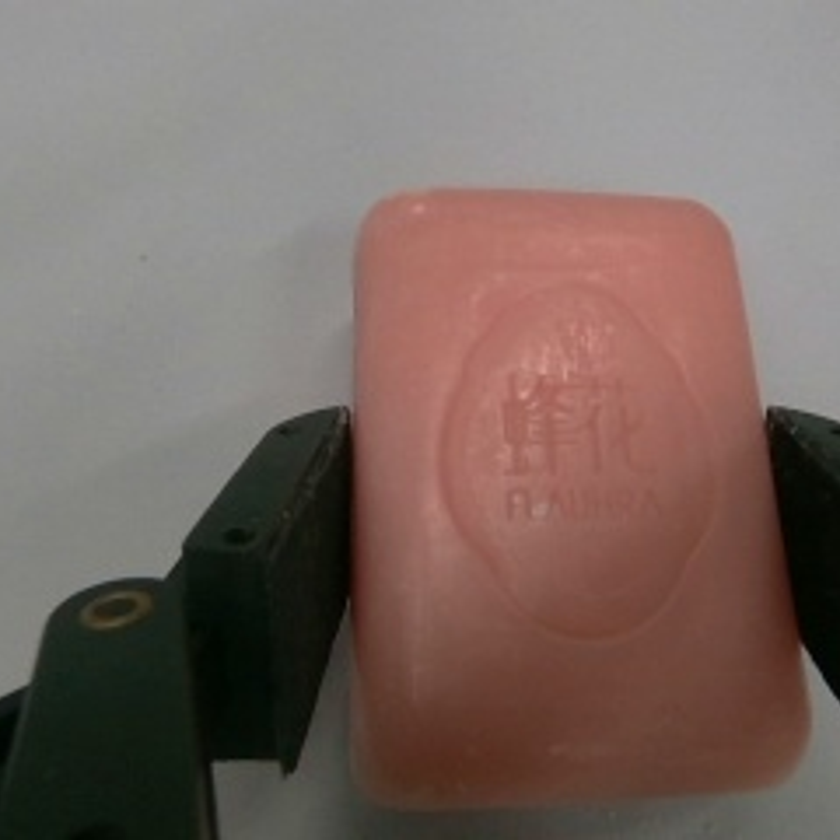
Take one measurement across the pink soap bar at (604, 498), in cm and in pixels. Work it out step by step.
Physical size ≈ 4.7 cm
Opposite edges: (358, 498), (771, 498)
Apparent size = 771 - 358 = 413 px
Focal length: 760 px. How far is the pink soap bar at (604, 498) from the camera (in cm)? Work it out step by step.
Depth = focal length · physical size / apparent size = 760 · 4.7 / 413 = 8.6 cm
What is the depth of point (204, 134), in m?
0.130
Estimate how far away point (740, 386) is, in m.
0.090
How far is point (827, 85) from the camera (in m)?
0.149
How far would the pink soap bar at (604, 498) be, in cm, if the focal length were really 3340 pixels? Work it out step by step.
Depth = focal length · physical size / apparent size = 3340 · 4.7 / 413 = 38.0 cm
